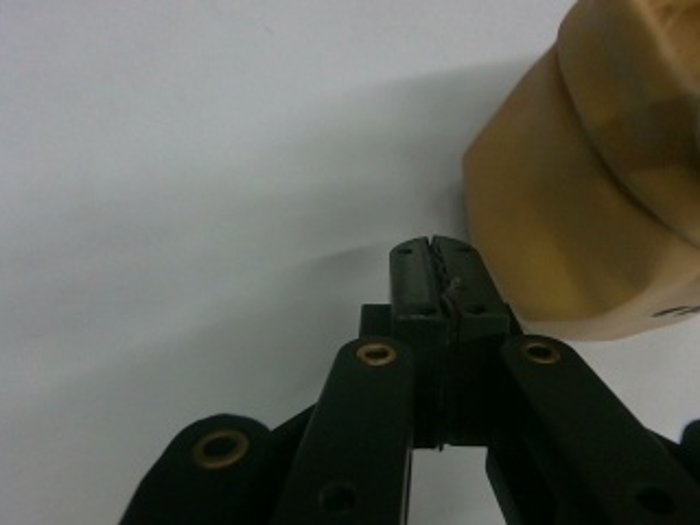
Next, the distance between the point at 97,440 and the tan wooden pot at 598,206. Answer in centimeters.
12.3
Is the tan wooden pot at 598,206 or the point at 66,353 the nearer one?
tan wooden pot at 598,206
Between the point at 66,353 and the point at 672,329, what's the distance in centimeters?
16.4
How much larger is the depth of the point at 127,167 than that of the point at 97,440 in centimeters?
2.7
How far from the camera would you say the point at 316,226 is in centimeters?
13.9
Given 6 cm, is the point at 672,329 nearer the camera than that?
No.
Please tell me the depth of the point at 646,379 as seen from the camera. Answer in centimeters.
12.5
